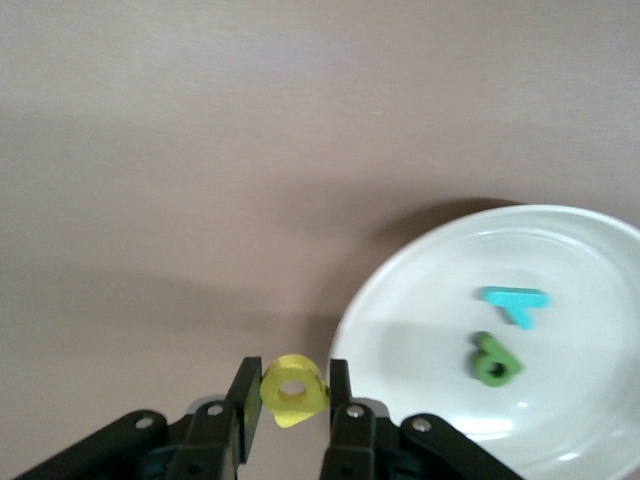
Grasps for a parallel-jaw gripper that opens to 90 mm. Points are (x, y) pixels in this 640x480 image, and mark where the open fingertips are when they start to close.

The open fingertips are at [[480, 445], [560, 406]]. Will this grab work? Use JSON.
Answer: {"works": false, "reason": "misses"}

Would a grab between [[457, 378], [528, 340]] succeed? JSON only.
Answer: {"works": true}

